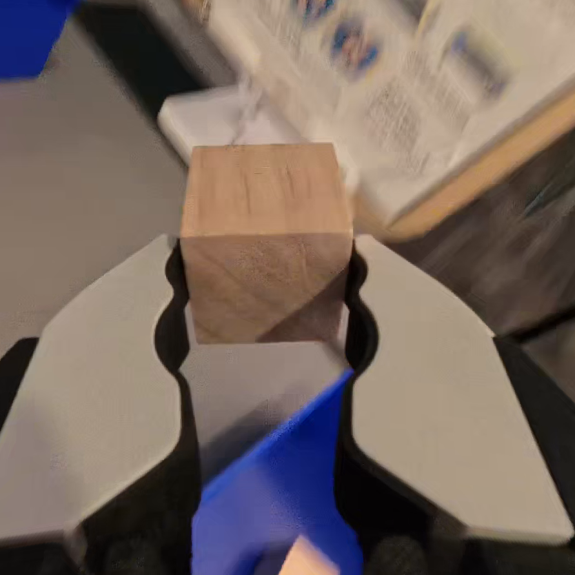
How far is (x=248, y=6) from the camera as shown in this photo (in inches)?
17.43

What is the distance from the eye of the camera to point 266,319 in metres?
0.133

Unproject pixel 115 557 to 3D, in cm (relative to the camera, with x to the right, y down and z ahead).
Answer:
(-2.0, 3.1, 6.0)

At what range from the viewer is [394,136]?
0.419 m

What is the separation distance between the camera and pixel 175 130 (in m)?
0.549

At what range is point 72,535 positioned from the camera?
0.063 m

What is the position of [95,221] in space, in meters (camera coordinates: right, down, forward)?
(-0.167, -0.058, 0.444)

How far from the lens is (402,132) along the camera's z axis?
41.6cm

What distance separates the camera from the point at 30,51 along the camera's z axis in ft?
1.448

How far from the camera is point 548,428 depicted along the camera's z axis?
3.06 inches

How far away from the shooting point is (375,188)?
16.97 inches

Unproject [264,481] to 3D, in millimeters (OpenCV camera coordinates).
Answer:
(-19, 151, 412)
